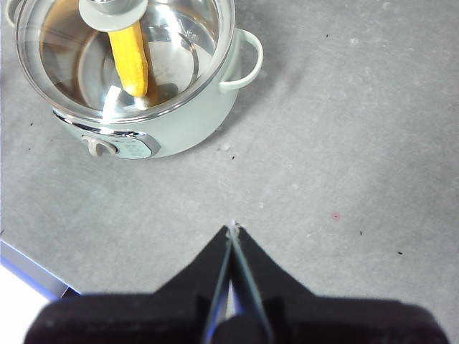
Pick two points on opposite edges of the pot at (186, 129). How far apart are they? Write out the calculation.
Actual span ≈ 22.8 cm
Edge pixels: (28, 79), (254, 79)
Span in the image = 254 − 28 = 226 px
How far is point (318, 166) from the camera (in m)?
0.447
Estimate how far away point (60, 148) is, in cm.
46.6
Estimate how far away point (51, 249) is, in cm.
43.2
